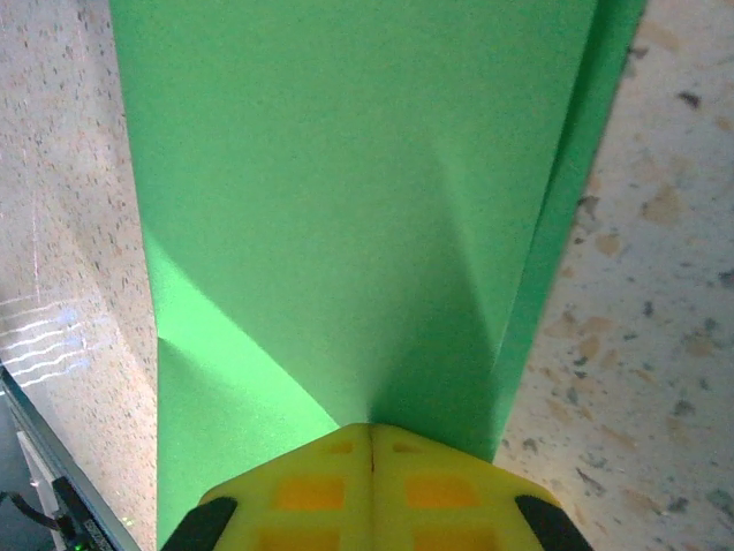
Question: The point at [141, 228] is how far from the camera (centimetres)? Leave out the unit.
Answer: 14.1

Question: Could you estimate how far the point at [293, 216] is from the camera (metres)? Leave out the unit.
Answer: 0.090

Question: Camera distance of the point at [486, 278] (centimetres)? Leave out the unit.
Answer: 6.6

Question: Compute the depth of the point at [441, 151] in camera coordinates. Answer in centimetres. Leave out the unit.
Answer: 6.5

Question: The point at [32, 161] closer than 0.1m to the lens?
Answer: No.

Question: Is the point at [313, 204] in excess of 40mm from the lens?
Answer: Yes.

